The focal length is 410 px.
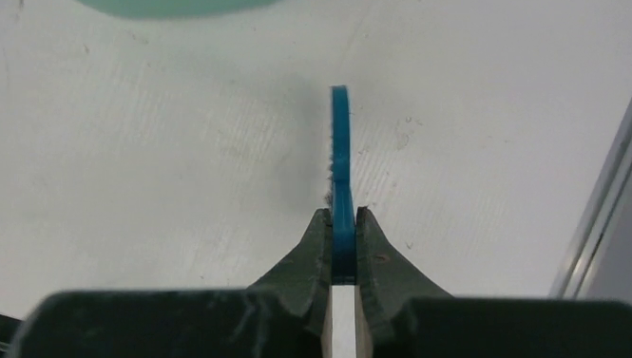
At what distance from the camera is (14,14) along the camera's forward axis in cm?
31.0

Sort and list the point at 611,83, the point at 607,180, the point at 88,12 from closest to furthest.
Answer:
1. the point at 88,12
2. the point at 611,83
3. the point at 607,180

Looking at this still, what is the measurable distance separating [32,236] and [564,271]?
46.1 centimetres

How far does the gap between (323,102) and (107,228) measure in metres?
0.196

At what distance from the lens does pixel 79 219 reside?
32.9cm

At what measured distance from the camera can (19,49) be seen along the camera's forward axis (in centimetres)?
31.3

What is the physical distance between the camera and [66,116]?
12.58 inches

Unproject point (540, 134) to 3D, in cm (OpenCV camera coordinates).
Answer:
(19.7, -4.0, 33.9)

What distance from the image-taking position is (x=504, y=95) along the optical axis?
0.333 m

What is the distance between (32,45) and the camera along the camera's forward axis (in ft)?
1.025

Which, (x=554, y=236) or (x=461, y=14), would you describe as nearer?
(x=461, y=14)

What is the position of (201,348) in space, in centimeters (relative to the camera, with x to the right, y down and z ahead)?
(-0.8, 1.3, 3.1)

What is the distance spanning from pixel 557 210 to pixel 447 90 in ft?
0.492

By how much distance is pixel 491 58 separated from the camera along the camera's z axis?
1.079 feet

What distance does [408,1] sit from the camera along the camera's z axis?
0.320 meters

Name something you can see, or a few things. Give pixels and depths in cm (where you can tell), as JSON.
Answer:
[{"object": "blue hand brush", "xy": [339, 152]}, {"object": "metal frame rail", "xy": [630, 147], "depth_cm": 37.5}]

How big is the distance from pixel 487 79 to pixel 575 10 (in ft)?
0.330

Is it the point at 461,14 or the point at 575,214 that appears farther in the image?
the point at 575,214
